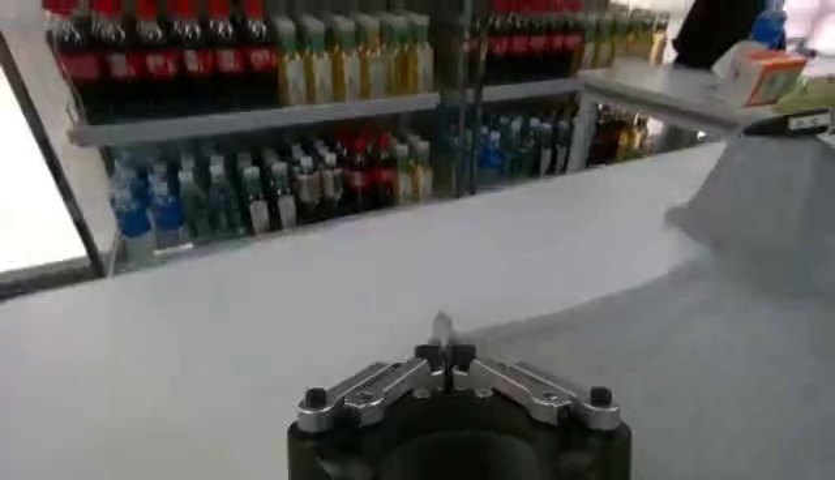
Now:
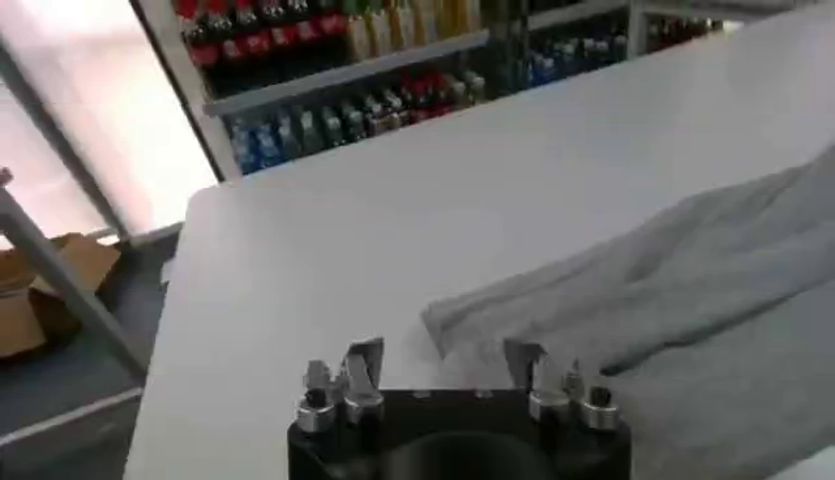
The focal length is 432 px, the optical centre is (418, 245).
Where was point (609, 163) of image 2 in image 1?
[703, 326]
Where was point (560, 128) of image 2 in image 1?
[599, 249]
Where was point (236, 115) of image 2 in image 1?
[121, 147]
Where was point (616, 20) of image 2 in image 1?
[556, 104]
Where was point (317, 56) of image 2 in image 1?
[239, 93]
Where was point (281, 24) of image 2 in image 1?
[196, 47]
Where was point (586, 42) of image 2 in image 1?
[531, 121]
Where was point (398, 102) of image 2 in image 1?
[332, 157]
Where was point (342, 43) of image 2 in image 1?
[273, 83]
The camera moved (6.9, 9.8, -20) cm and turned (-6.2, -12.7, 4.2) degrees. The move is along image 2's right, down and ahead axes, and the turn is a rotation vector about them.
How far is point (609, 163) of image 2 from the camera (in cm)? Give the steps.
Same point in image 1: (703, 326)
Lens distortion: small
Without the rotation = (703, 326) rotated by (6.2, 12.7, -4.2) degrees = (866, 261)
Disparity in x = 866 − 609 = 257 px
Pixels from centre = 866 − 418 = 448 px
Depth = (focal length × move right − pixels from centre × move ahead) / disparity = (432 × 6.9 − 448 × (-20)) / 257 = (2980.8 − (-8960)) / 257 = 11940.8 / 257 = 46.5 cm
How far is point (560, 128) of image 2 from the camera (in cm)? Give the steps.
Same point in image 1: (599, 249)
Lens distortion: small
Without the rotation = (599, 249) rotated by (6.2, 12.7, -4.2) degrees = (725, 180)
Disparity in x = 725 − 560 = 165 px
Pixels from centre = 725 − 418 = 307 px
Depth = (focal length × move right − pixels from centre × move ahead) / disparity = (432 × 6.9 − 307 × (-20)) / 165 = (2980.8 − (-6140)) / 165 = 9120.8 / 165 = 55.3 cm
